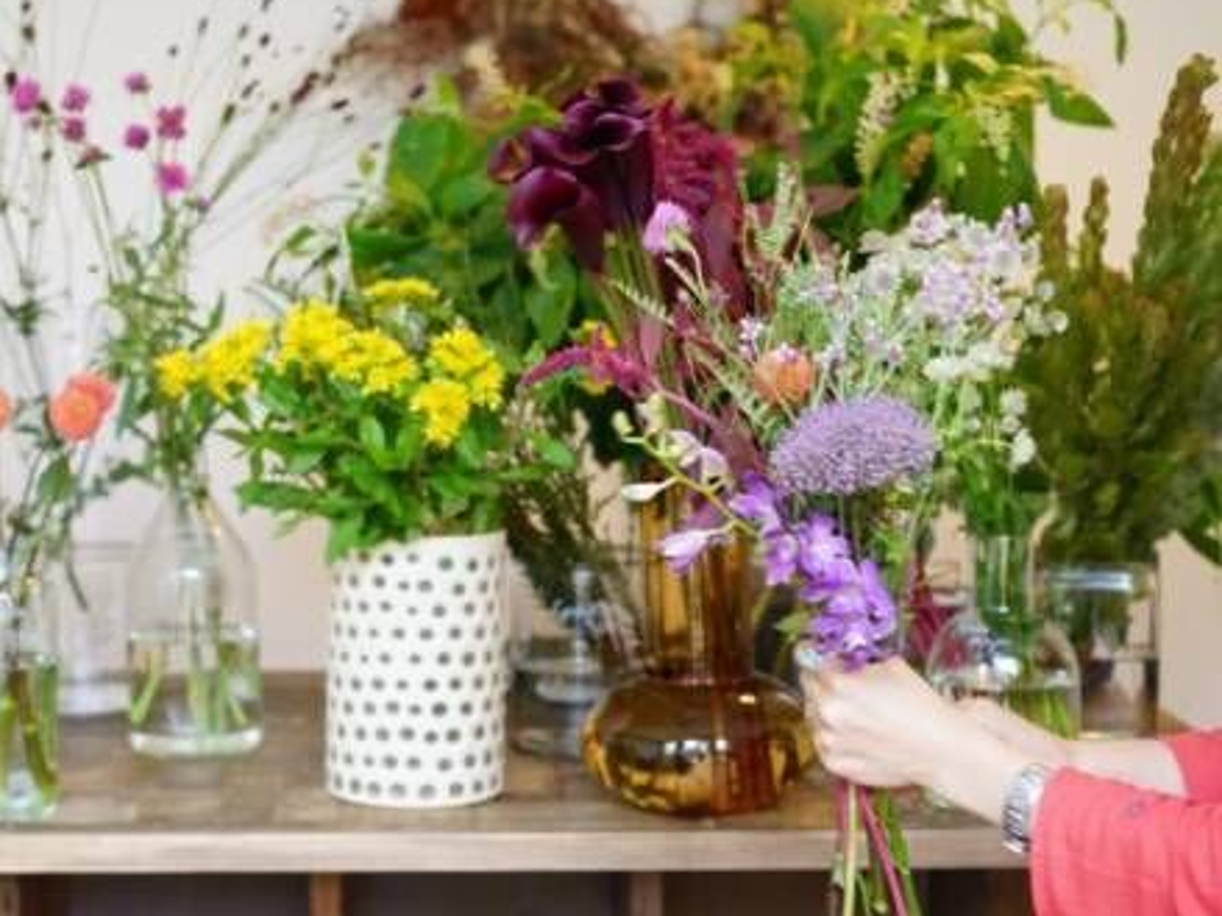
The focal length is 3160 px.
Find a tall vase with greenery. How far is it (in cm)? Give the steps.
Pixel: (1134, 407)
Edges: (1100, 730), (1195, 57)
Size in the image = √((1195 - 1100)² + (730 - 57)²) = 680 px
Physical size ≈ 53.1 cm
Distance from the camera = focal length × physical size / size in the image = 3160 × 53.1 / 680 = 246.8 cm
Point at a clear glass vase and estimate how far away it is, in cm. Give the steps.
Pixel: (193, 633)
Edges: (187, 480), (196, 755)
Size in the image = √((196 - 187)² + (755 - 480)²) = 275 px
Physical size ≈ 21.6 cm
Distance from the camera = focal length × physical size / size in the image = 3160 × 21.6 / 275 = 248.2 cm
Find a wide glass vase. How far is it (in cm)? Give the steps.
Pixel: (697, 694)
Edges: (675, 505), (702, 814)
Size in the image = √((702 - 675)² + (814 - 505)²) = 310 px
Physical size ≈ 22.3 cm
Distance from the camera = focal length × physical size / size in the image = 3160 × 22.3 / 310 = 227.3 cm
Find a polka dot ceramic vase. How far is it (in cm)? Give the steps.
Pixel: (418, 675)
Edges: (405, 808), (430, 538)
Size in the image = √((430 - 405)² + (808 - 538)²) = 271 px
Physical size ≈ 19.5 cm
Distance from the camera = focal length × physical size / size in the image = 3160 × 19.5 / 271 = 227.4 cm
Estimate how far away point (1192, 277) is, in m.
2.443
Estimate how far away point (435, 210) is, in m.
2.491
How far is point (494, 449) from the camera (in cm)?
228.5
